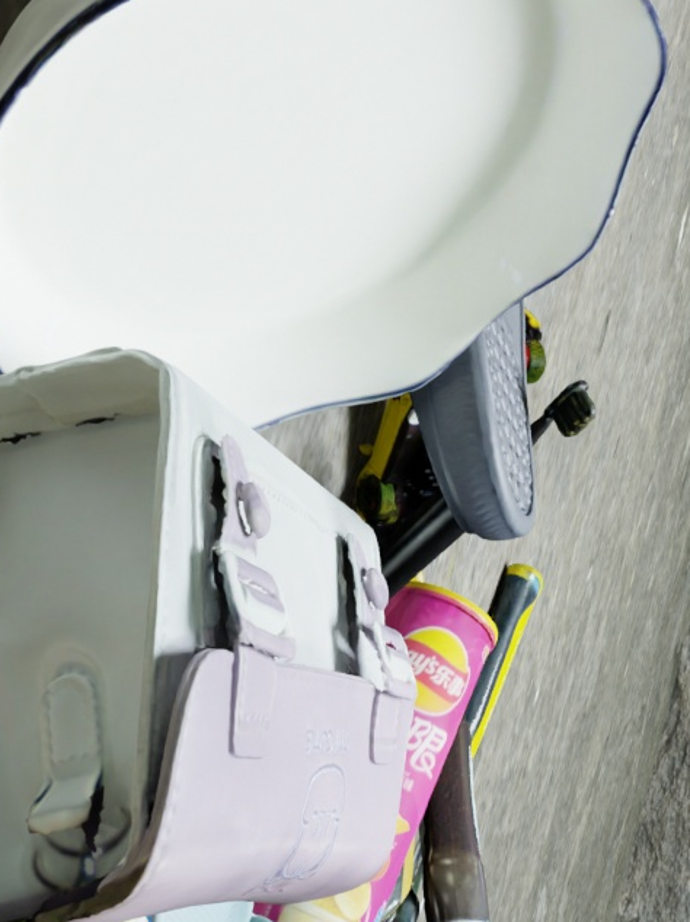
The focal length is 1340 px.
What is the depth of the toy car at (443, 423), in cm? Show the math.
Edges: (514, 305), (512, 539)
True size parallel to the image plane ≈ 11.8 cm
Apparent size = sqrt((514 - 512)^2 + (539 - 305)^2) = 234 px
Depth = focal length * true size / apparent size = 1340 * 11.8 / 234 = 67.6 cm
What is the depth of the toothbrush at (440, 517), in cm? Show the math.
Edges: (385, 573), (588, 393)
True size parallel to the image plane ≈ 12.7 cm
Apparent size = sqrt((588 - 385)^2 + (573 - 393)^2) = 271 px
Depth = focal length * true size / apparent size = 1340 * 12.7 / 271 = 62.8 cm
